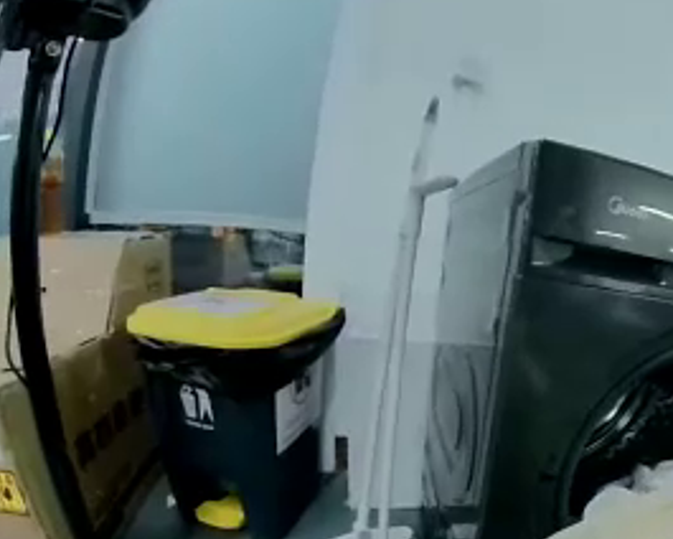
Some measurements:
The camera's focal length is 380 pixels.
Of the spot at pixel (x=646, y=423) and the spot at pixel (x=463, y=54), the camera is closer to the spot at pixel (x=646, y=423).
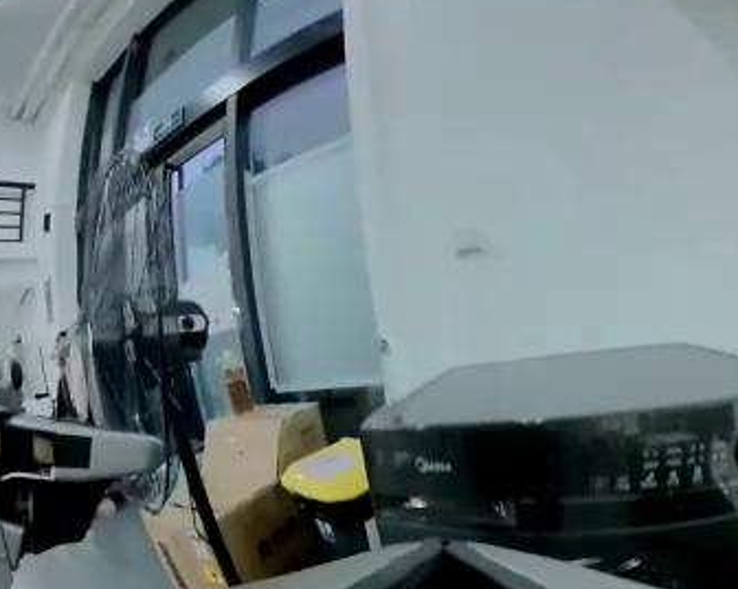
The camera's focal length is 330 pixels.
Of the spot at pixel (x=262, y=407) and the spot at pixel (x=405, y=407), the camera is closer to the spot at pixel (x=405, y=407).
